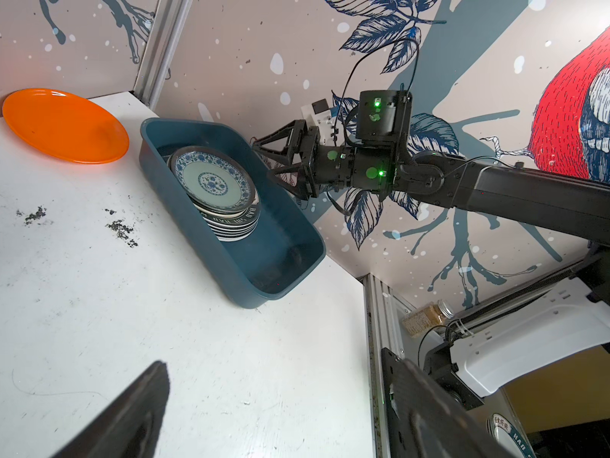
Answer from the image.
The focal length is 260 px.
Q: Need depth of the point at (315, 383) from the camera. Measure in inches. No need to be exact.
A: approx. 16 inches
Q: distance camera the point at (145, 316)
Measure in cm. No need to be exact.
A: approx. 30 centimetres
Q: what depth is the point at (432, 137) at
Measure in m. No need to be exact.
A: approx. 0.54 metres
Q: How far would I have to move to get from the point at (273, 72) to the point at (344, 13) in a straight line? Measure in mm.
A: approx. 158 millimetres
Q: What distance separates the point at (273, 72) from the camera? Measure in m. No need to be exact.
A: approx. 0.52 metres
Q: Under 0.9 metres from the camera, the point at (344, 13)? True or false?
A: true
